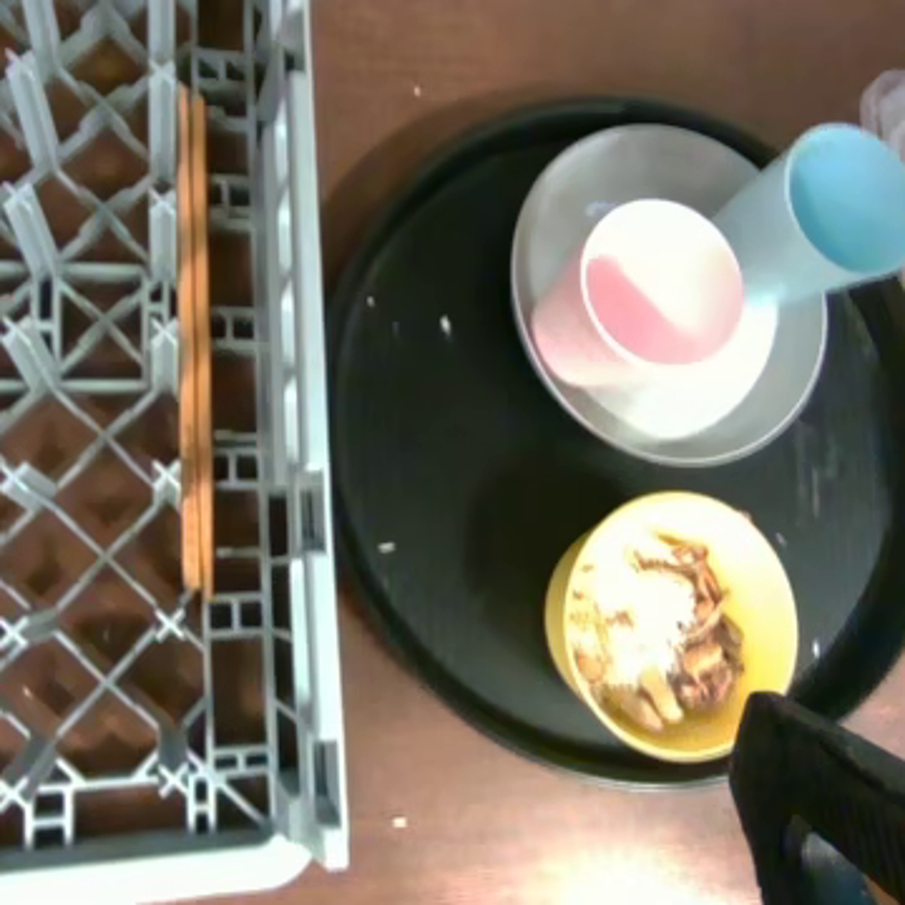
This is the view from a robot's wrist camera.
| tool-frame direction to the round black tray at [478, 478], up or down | down |
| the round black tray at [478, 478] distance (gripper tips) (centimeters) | 33 |
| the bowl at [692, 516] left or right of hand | right |
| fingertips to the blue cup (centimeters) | 40 |
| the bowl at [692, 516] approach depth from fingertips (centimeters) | 28 |
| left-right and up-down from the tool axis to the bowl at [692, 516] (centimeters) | right: 17, down: 13 |
